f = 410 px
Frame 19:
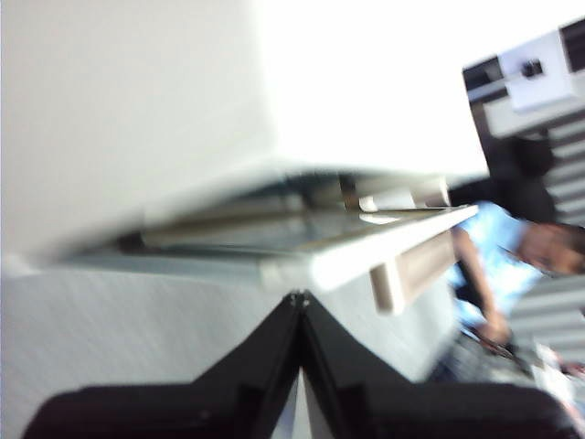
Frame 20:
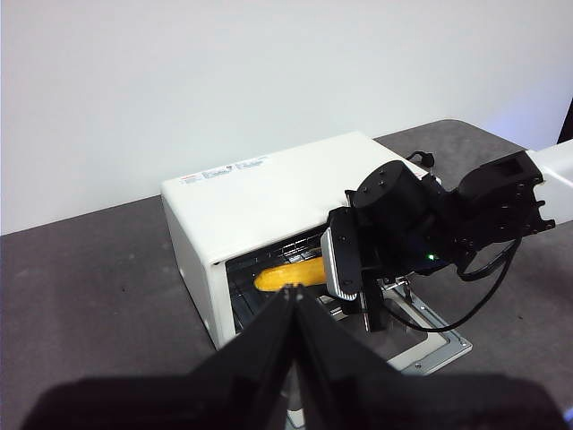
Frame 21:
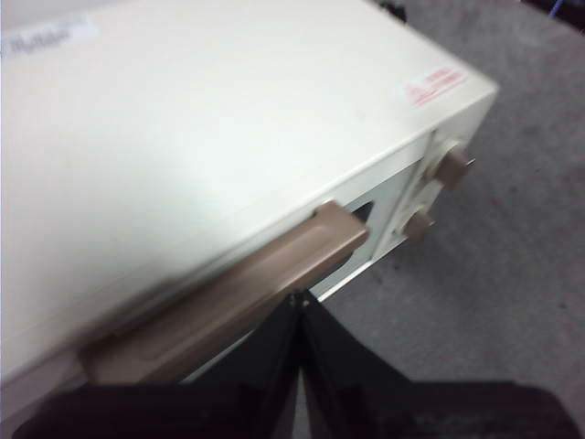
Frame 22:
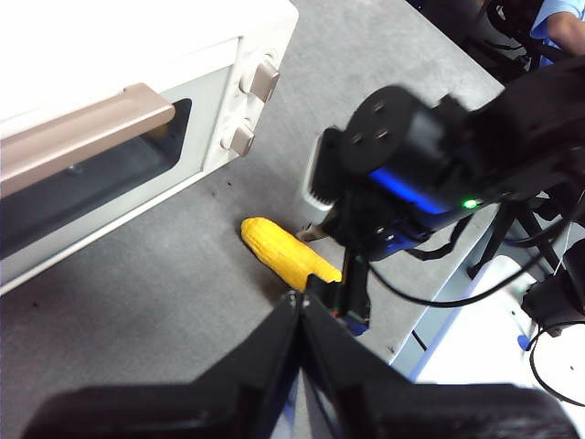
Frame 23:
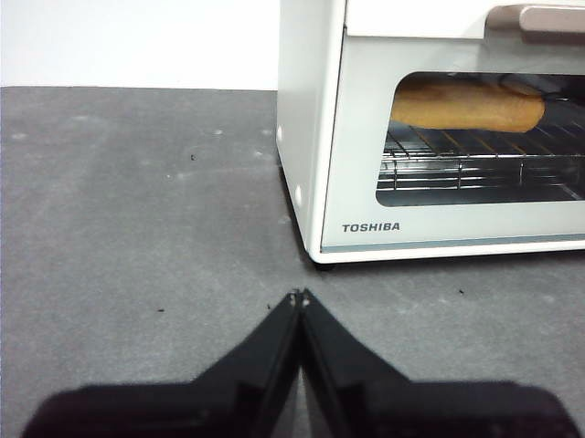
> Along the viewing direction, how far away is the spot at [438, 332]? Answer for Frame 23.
27.4 cm.
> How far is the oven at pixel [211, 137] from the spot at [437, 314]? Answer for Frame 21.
28.3 cm.
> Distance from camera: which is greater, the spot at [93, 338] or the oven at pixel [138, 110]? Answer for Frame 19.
The spot at [93, 338].
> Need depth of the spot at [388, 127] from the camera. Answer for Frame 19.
15.7 cm.
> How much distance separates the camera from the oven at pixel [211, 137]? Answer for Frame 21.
22.1 cm.
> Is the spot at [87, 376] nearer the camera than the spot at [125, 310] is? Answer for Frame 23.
Yes.
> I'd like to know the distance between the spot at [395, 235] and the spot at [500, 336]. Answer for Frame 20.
36.0 cm.
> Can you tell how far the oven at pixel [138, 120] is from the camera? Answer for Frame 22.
22.5 cm.
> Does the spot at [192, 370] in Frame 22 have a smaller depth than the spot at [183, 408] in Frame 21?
No.
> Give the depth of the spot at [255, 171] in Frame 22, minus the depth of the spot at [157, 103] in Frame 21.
25.9 cm.
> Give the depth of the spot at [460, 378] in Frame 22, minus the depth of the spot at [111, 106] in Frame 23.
-15.1 cm.
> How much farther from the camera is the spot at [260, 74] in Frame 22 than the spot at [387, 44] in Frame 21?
4.9 cm.
